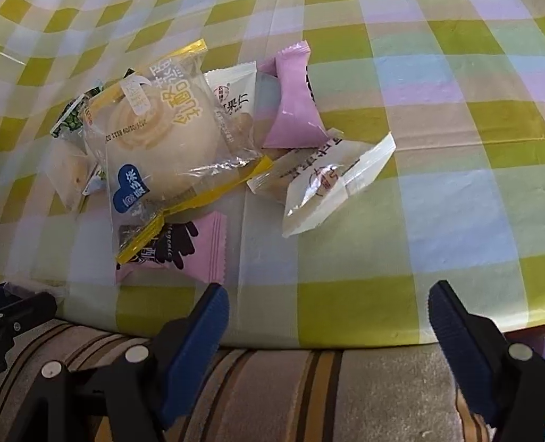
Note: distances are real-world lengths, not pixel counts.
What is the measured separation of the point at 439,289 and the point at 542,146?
0.139 m

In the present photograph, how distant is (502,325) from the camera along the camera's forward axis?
122 mm

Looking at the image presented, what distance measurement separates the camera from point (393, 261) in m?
0.149

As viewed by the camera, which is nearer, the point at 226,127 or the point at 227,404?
the point at 227,404

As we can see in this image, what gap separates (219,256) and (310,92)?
0.109m

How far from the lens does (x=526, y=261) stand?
126 mm

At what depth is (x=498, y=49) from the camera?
0.191 m

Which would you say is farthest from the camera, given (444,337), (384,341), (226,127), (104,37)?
(104,37)

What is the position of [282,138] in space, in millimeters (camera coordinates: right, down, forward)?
(5, -47, 185)

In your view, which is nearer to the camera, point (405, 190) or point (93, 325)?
point (405, 190)

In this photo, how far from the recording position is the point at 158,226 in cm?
16.5

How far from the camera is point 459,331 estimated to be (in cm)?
7.9

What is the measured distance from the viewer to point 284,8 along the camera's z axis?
0.940 ft

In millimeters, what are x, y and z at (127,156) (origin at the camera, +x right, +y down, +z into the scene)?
(-73, -31, 150)

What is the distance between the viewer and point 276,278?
163 millimetres

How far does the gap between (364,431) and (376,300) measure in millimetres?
63

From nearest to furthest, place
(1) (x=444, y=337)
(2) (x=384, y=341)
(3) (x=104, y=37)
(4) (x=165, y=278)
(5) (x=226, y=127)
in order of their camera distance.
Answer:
(1) (x=444, y=337), (2) (x=384, y=341), (5) (x=226, y=127), (4) (x=165, y=278), (3) (x=104, y=37)

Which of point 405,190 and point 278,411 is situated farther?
point 405,190

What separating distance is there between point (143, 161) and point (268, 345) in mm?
107

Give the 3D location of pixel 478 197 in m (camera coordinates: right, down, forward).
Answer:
(0.109, -0.012, 0.149)

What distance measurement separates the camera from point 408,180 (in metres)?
0.166

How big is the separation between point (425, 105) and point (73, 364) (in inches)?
10.35

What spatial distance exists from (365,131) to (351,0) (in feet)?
0.598
